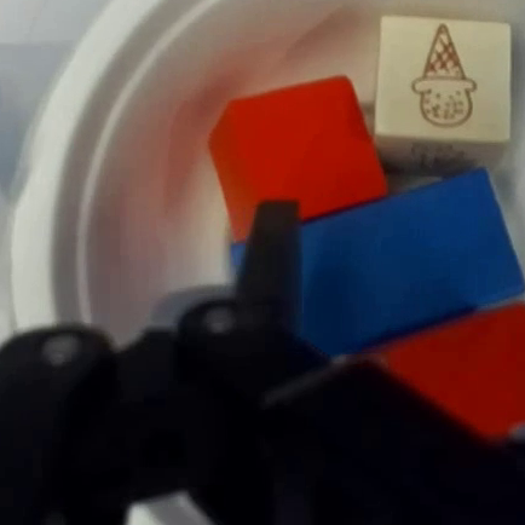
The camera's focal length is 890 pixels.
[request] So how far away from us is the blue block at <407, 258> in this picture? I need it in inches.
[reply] about 8 inches
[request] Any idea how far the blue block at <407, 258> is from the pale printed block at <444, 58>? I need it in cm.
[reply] about 5 centimeters
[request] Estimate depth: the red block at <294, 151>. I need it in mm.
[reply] about 200 millimeters
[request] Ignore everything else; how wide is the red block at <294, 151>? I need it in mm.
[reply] about 36 millimeters
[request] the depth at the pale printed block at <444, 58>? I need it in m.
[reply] about 0.21 meters
